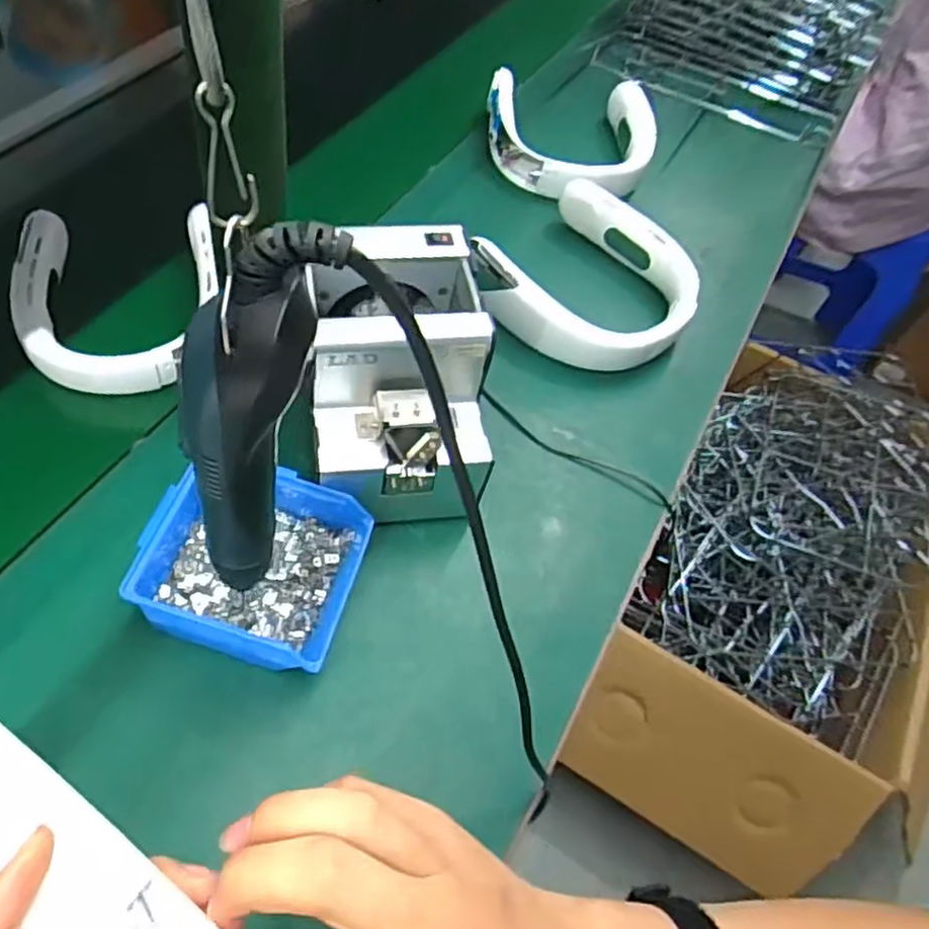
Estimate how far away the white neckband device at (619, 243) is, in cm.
69.4
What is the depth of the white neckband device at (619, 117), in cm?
84.7
